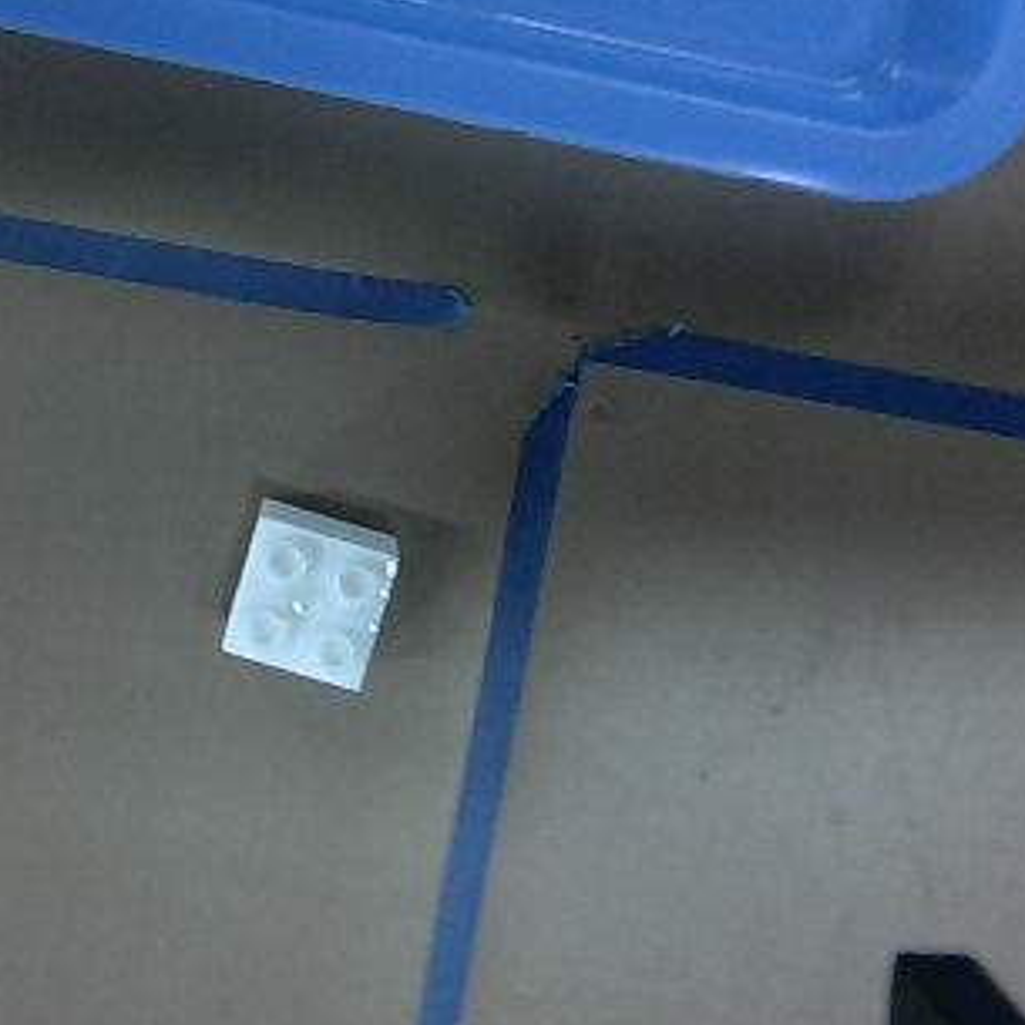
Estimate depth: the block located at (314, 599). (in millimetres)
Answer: 341 millimetres
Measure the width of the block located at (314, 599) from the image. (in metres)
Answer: 0.033 metres
